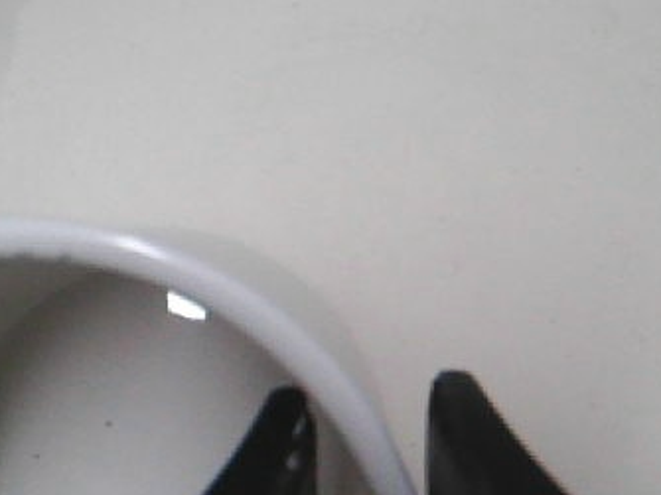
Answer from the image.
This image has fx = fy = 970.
Input: Pixel 265,458 — depth?
1. 2.7 cm
2. 6.3 cm
3. 9.5 cm
4. 4.1 cm
Output: 3
Input: Which is more close to camera, pixel 204,225 or pixel 514,486?
1. pixel 204,225
2. pixel 514,486
Output: 2
Input: Let me know the depth of pixel 636,36.
1. 6.8 cm
2. 3.7 cm
3. 23.4 cm
4. 12.6 cm
Output: 3
Input: how far away is pixel 474,271 from the camera in this shot
1. 11.3 cm
2. 5.8 cm
3. 43.3 cm
4. 22.1 cm
Output: 4
Input: Tell me the distance between pixel 460,16 and pixel 265,458.
1. 7.4 cm
2. 1.7 cm
3. 15.6 cm
4. 3.5 cm
Output: 3
